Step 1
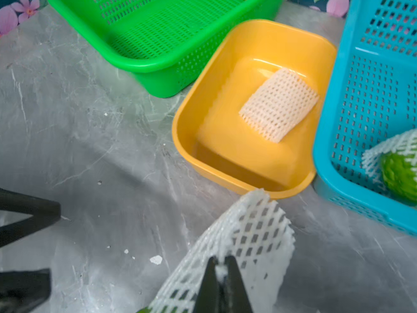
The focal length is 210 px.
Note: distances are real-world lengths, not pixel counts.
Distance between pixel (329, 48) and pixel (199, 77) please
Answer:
18.4cm
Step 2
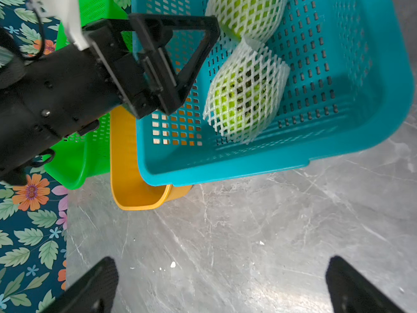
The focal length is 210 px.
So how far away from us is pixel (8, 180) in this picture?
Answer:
15.3cm
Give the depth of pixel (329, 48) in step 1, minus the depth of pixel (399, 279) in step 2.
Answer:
9.1cm
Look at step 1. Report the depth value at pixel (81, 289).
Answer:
23.8cm
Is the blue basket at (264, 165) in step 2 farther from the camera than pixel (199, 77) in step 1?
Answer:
no
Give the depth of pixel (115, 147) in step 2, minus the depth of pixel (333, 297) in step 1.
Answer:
17.3cm
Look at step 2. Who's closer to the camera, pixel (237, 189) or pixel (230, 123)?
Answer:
pixel (230, 123)
